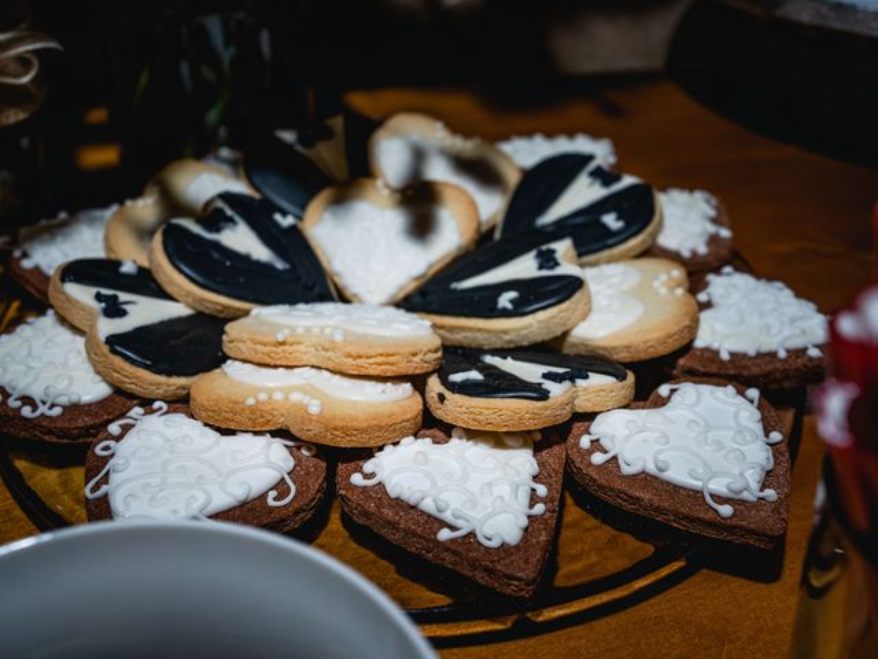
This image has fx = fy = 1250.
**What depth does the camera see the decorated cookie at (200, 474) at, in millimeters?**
365 mm.

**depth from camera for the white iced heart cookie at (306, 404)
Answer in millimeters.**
377 mm.

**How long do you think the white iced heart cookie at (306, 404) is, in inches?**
2.7 in.

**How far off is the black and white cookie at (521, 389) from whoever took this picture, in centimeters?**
37.8 cm.

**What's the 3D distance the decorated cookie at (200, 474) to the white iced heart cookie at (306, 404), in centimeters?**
3.7 cm.

